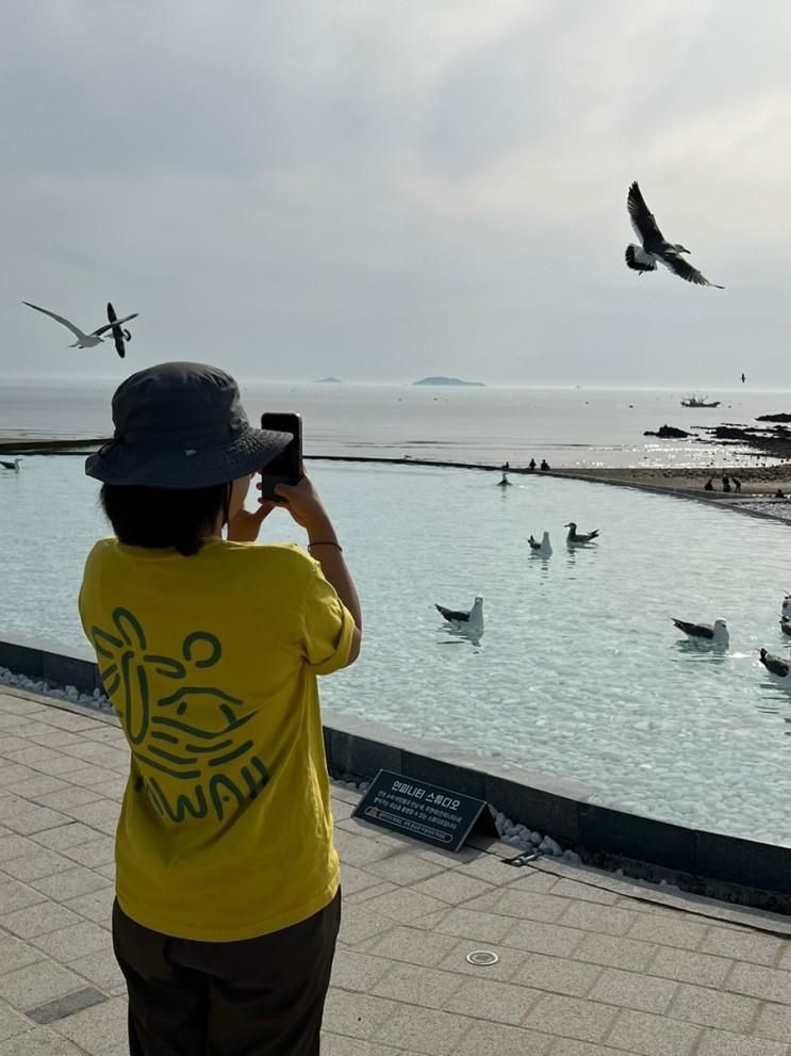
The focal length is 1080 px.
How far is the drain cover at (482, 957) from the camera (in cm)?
445.3
